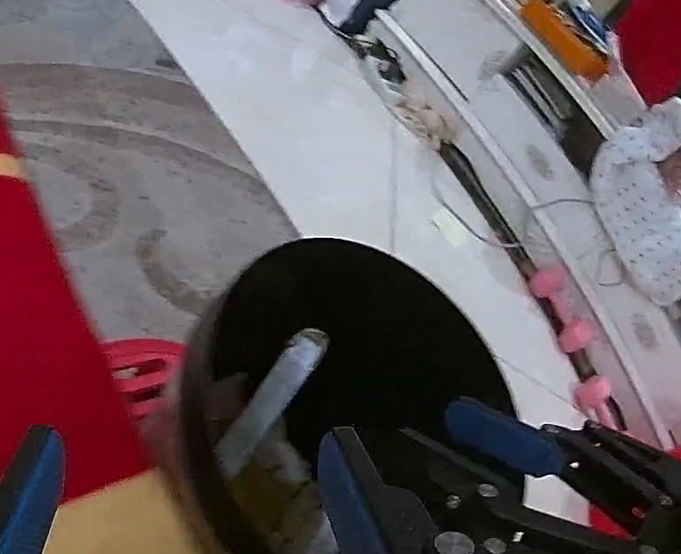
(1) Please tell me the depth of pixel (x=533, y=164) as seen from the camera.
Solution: Around 1.47 m
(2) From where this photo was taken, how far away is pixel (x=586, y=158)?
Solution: Around 1.40 m
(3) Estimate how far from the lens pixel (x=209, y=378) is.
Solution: Around 0.21 m
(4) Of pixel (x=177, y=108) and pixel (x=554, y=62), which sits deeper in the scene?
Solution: Pixel (x=554, y=62)
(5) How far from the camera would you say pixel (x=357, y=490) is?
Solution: Around 0.10 m
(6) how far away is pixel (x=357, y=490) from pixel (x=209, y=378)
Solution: Around 0.12 m
